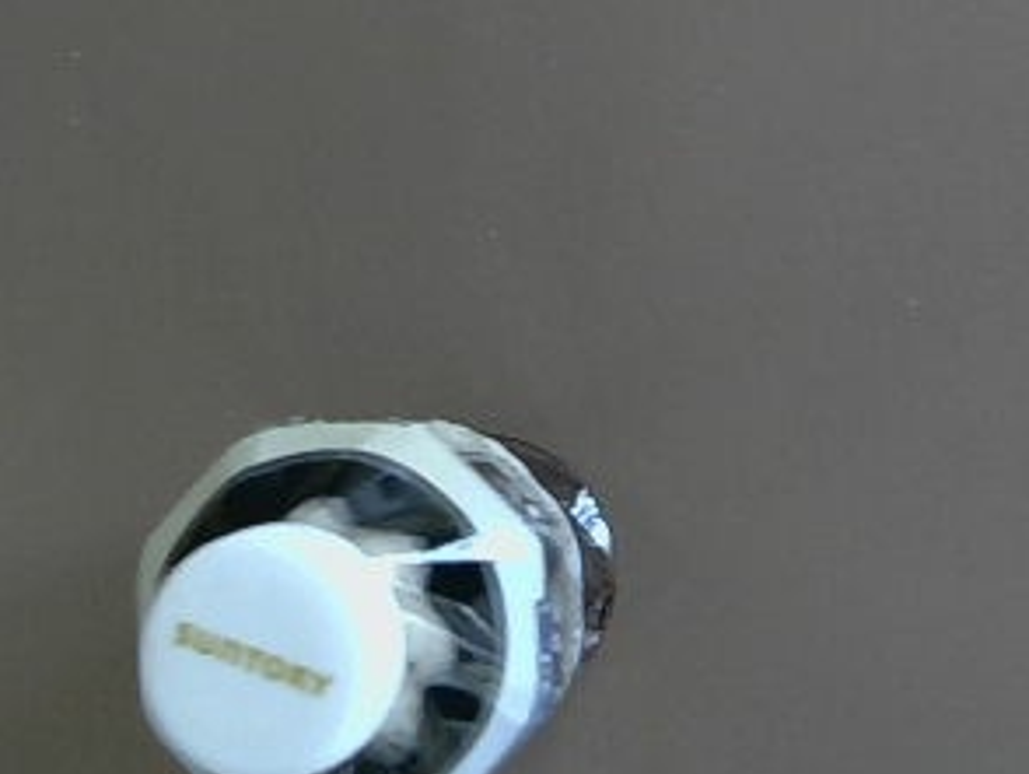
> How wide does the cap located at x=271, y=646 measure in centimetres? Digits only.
3.2
